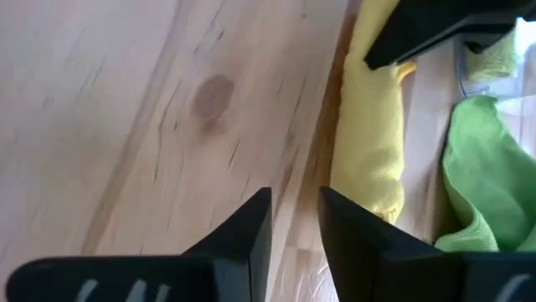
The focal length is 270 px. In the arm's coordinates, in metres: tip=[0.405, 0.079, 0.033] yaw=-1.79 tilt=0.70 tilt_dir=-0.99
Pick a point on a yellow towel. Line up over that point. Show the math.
Yellow towel: at (373, 143)
Spot straight below the gripper: (252, 195)
Error right in the picture ≈ 0.068 m
Error up in the picture ≈ 0.030 m
Picture right, in the arm's axes = (cos(yaw), sin(yaw)) = (cos(-1.79), sin(-1.79)) = (-0.217, -0.976)
Picture up, in the arm's axes = (-sin(yaw), cos(yaw)) = (0.976, -0.217)
Move = error right × picture right + error up × picture up = 0.068 × (-0.217, -0.976) + 0.030 × (0.976, -0.217) = (0.015, -0.073) m
Goal = tip + move = (0.405, 0.079) + (0.015, -0.073) = (0.420, 0.006) m
Distance to move = √(0.015² + (-0.073)²) = 0.075 m
Lined up already (within 0.02 m)? 0.075 ≥ 0.02, so no
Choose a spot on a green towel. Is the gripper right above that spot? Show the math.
Green towel: at (485, 175)
Spot straight below the gripper: (252, 195)
Error right in the picture ≈ 0.254 m
Error up in the picture ≈ 0.015 m
Picture right, in the arm's axes = (cos(yaw), sin(yaw)) = (cos(-1.79), sin(-1.79)) = (-0.217, -0.976)
Picture up, in the arm's axes = (-sin(yaw), cos(yaw)) = (0.976, -0.217)
Move = error right × picture right + error up × picture up = 0.254 × (-0.217, -0.976) + 0.015 × (0.976, -0.217) = (-0.040, -0.251) m
Goal = tip + move = (0.405, 0.079) + (-0.040, -0.251) = (0.365, -0.172) m
Distance to move = √((-0.040)² + (-0.251)²) = 0.254 m
Lined up (within 0.02 m)? 0.254 ≥ 0.02, so no
